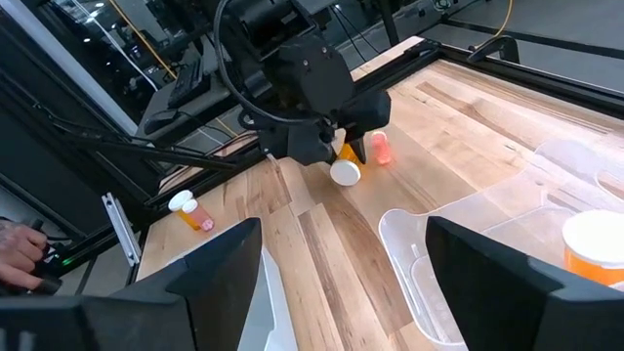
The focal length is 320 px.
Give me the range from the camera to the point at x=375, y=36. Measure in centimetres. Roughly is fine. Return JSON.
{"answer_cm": 337}
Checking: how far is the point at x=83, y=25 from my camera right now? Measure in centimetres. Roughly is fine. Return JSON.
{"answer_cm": 293}
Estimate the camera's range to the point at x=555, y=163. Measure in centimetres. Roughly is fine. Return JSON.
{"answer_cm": 36}
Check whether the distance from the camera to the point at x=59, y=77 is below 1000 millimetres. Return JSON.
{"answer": false}
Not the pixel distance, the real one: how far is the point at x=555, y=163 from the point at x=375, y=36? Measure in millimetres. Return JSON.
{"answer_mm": 3373}
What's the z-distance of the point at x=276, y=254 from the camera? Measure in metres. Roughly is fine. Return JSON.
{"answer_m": 0.45}
